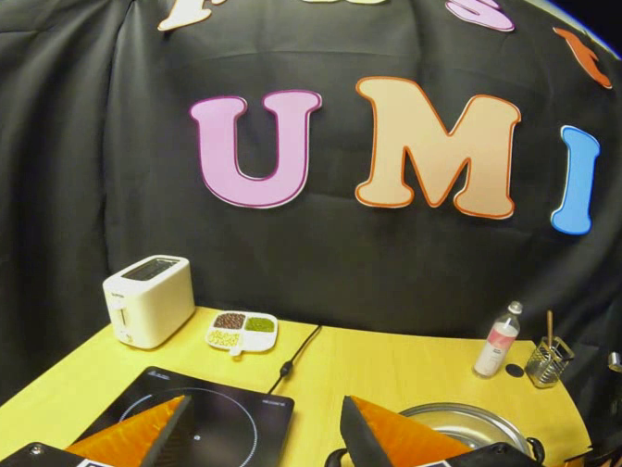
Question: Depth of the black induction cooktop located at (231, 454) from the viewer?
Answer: 0.251 metres.

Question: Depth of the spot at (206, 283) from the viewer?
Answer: 0.688 metres.

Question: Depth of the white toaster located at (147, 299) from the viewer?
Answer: 0.484 metres.

